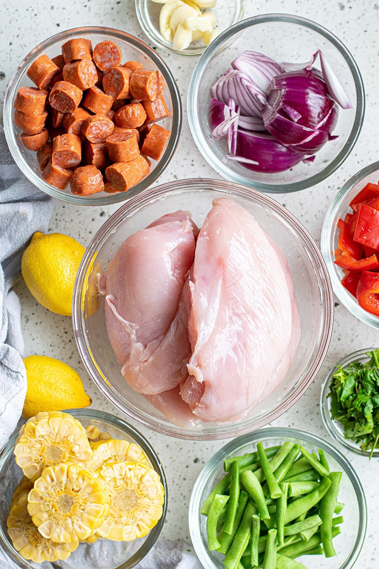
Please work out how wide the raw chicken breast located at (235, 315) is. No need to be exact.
3 in.
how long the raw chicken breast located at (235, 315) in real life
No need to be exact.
6 in.
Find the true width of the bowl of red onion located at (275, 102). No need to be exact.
6 in.
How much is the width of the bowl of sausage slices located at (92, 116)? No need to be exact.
6 in.
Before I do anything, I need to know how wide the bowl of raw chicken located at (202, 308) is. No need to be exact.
8 in.
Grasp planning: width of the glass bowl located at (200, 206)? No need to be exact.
8 in.
